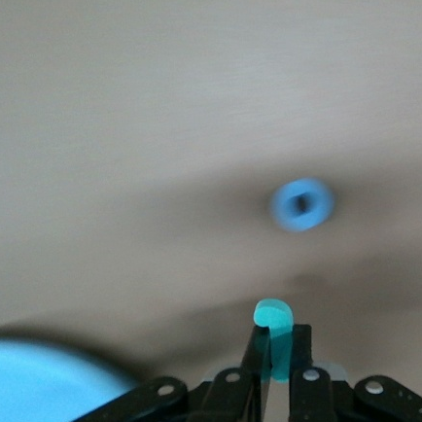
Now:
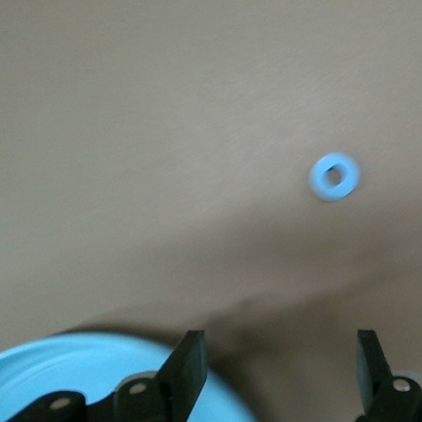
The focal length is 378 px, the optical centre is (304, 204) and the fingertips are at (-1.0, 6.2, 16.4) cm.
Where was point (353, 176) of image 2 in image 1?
[323, 208]
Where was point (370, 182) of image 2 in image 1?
[342, 214]
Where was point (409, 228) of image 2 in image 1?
[376, 268]
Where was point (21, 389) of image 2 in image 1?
out of view
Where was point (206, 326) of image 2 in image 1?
[143, 337]
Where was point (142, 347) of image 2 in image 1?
[61, 359]
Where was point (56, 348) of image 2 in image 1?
out of view
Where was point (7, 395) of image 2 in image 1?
out of view
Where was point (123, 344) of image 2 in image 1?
[40, 357]
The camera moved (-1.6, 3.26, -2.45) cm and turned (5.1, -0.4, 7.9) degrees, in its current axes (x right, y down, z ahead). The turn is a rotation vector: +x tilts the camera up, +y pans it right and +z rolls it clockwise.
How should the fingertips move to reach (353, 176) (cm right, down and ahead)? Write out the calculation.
In image 1: (323, 208)
Lens distortion: small
Without the rotation = (323, 208) rotated by (-5.1, 0.4, -7.9) degrees = (328, 239)
Disparity in y = 239 - 176 = 63 px
Pixels from centre = 239 - 204 = 35 px
Depth = (focal length * move down - pixels from centre * move ahead) / disparity = (378 * 3.26 - 35 * (-2.45)) / 63 = (1232.28 - (-85.75)) / 63 = 1318.03 / 63 = 20.9 cm
Right of the camera = (x - centre x) * depth / focal length = (353 - 304) * 20.9 / 378 = 2.7 cm
Down from the camera = (y - centre y) * depth / focal length = (176 - 204) * 20.9 / 378 = -1.5 cm
Offset = (right, down, depth) - fingertips = (2.7, -1.5, 20.9) - (-1.0, 6.2, 16.4) = (3.7, -7.7, 4.5) cm
Between the fingers? no
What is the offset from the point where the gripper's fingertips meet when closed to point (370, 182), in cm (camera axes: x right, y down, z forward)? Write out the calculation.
In image 1: (342, 214)
Lens distortion: small
Without the rotation = (342, 214) rotated by (-5.1, 0.4, -7.9) degrees = (348, 242)
Disparity in y = 242 - 182 = 60 px
Pixels from centre = 242 - 204 = 38 px
Depth = (focal length * move down - pixels from centre * move ahead) / disparity = (378 * 3.26 - 38 * (-2.45)) / 60 = (1232.28 - (-93.1)) / 60 = 1325.38 / 60 = 22.1 cm
Right of the camera = (x - centre x) * depth / focal length = (370 - 304) * 22.1 / 378 = 3.9 cm
Down from the camera = (y - centre y) * depth / focal length = (182 - 204) * 22.1 / 378 = -1.3 cm
Offset = (right, down, depth) - fingertips = (3.9, -1.3, 22.1) - (-1.0, 6.2, 16.4) = (4.9, -7.5, 5.7) cm
Between the fingers? no
